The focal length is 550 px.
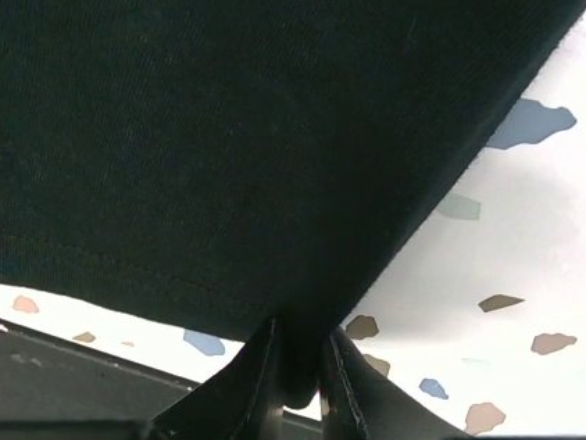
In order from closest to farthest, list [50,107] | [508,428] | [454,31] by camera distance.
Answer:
[454,31], [50,107], [508,428]

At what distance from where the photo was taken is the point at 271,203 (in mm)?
122

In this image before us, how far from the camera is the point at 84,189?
0.421 ft

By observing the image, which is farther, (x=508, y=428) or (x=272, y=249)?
(x=508, y=428)

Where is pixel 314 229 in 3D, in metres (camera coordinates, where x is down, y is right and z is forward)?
(0.002, 0.005, 0.124)

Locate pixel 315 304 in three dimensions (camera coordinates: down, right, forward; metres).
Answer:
(0.022, 0.006, 0.138)

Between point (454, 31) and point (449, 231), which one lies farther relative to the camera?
point (449, 231)

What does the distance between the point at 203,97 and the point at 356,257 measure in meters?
0.049

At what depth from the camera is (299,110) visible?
0.107 meters

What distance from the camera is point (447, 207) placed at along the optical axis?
115 millimetres

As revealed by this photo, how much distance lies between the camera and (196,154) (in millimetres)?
117

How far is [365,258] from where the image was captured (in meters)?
0.126

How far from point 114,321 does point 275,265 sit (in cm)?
6.3

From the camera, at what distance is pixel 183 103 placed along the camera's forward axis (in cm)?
11.0

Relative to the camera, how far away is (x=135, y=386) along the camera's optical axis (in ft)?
0.608

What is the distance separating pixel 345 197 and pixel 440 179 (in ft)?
0.066

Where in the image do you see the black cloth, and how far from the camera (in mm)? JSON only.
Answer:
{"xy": [297, 367], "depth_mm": 151}

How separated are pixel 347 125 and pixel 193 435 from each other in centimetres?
6.3
